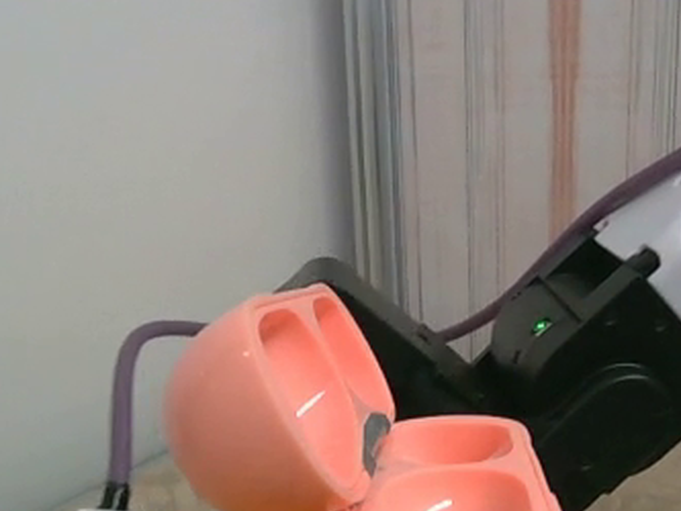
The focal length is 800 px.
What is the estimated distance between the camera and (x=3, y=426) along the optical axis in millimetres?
758

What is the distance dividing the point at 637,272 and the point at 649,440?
55mm

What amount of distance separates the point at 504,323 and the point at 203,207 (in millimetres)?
637

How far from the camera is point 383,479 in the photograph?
79 mm

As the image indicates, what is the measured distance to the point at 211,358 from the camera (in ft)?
0.25

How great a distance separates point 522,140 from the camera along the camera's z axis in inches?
34.72

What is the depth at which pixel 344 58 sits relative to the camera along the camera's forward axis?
3.444ft

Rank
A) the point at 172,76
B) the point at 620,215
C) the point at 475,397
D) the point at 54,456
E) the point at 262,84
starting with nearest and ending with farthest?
the point at 475,397, the point at 620,215, the point at 54,456, the point at 172,76, the point at 262,84

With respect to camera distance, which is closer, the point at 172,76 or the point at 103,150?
the point at 103,150

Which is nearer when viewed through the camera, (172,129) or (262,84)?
(172,129)

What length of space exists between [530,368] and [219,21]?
0.72 metres

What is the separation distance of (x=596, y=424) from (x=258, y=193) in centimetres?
74.8

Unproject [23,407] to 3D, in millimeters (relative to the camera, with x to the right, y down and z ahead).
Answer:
(-287, 140, 769)

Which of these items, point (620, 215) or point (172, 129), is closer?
point (620, 215)

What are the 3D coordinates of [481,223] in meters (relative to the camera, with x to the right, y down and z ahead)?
(0.168, -0.037, 0.939)

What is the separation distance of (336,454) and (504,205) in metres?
0.86

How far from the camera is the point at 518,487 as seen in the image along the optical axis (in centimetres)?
7.4

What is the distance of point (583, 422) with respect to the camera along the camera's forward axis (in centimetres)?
24.6

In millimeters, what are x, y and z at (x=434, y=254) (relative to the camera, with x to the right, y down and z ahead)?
(119, -1, 994)

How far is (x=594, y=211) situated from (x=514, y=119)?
23.15 inches

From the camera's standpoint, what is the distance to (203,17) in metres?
0.88

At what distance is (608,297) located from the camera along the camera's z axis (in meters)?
0.25

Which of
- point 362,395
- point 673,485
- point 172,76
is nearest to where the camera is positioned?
point 362,395
